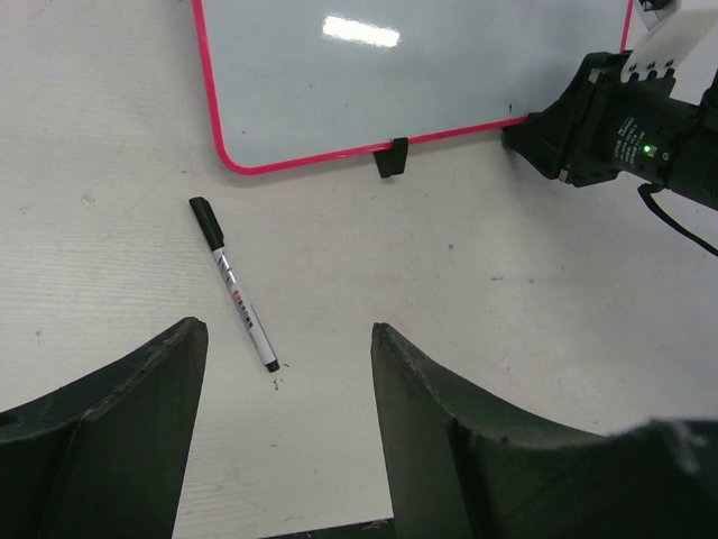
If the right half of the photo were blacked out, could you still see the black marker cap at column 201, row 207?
yes

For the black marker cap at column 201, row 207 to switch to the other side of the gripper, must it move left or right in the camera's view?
right

